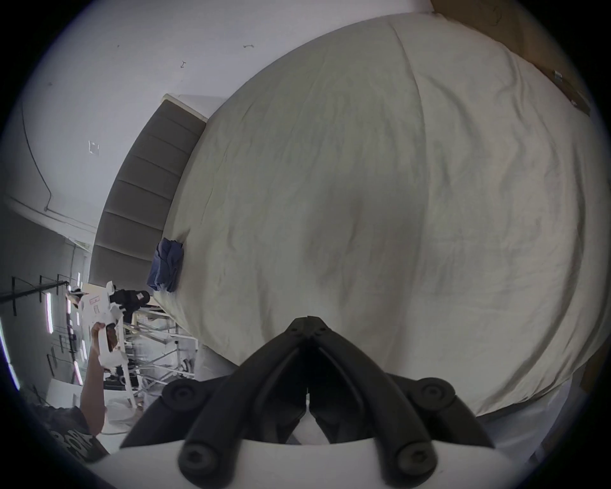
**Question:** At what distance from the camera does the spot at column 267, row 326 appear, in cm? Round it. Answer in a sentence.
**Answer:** I'd estimate 22 centimetres.

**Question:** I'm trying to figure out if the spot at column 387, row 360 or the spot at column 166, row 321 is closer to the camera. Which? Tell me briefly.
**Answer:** The spot at column 387, row 360.

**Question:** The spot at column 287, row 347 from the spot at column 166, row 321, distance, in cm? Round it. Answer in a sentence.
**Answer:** It's about 236 centimetres.

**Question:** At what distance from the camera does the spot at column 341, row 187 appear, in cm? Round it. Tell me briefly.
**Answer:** Roughly 21 centimetres.

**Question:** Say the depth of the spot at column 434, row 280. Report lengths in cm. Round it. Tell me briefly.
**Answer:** About 13 centimetres from the camera.

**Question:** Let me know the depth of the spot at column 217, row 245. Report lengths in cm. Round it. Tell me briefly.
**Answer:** Roughly 34 centimetres from the viewpoint.

